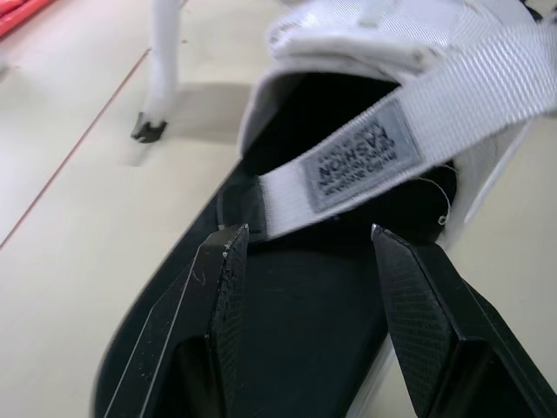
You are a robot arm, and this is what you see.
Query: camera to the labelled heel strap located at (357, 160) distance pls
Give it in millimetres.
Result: 105 mm.
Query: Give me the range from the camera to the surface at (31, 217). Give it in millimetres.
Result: 207 mm.
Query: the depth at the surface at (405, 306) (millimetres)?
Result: 73 mm.
